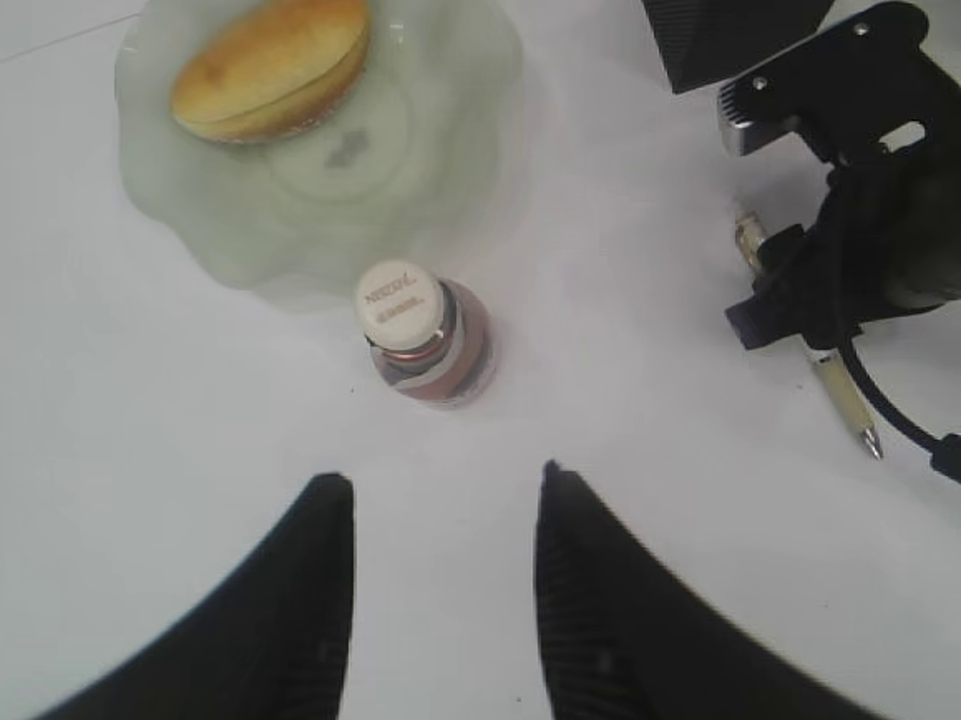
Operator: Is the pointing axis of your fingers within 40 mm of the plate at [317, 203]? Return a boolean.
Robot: False
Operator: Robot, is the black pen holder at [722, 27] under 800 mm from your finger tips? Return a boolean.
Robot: True
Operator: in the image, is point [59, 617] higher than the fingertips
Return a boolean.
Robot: False
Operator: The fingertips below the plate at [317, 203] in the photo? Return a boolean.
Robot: True
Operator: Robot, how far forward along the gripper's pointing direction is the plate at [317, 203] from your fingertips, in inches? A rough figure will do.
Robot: About 14 in
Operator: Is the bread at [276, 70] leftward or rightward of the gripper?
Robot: Left
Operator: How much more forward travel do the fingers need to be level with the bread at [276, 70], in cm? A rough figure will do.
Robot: About 34 cm
